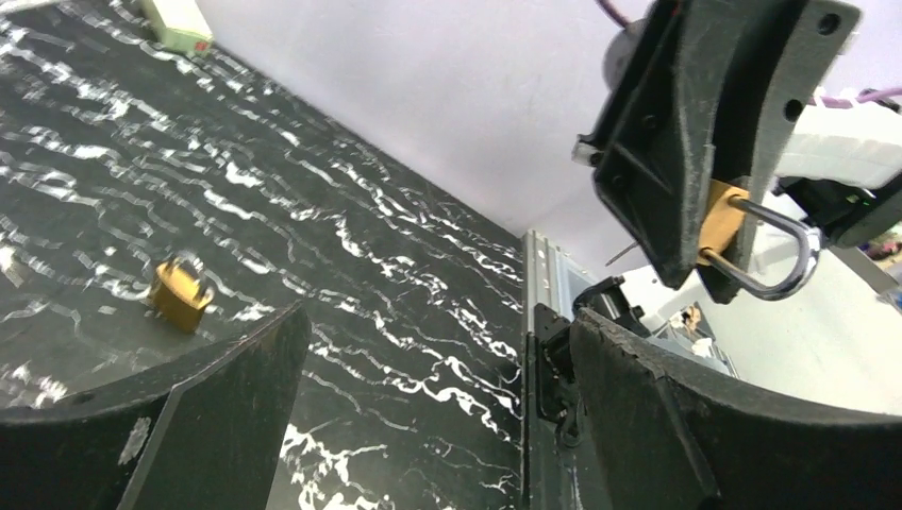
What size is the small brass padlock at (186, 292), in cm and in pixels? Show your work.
Real span ≈ 5.1 cm
Opposite edges: (159, 265), (204, 310)
Span in the image = √((204 − 159)² + (310 − 265)²) = 64 px
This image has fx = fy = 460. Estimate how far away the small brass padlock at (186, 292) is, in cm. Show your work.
Depth = focal length × real span ÷ span in the image = 460 × 5.1 ÷ 64 = 36.7 cm
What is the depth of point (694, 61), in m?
0.175
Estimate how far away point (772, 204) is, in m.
0.475
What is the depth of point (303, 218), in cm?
54.2
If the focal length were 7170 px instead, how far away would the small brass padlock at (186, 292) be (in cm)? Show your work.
Depth = focal length × real span ÷ span in the image = 7170 × 5.1 ÷ 64 = 571.4 cm
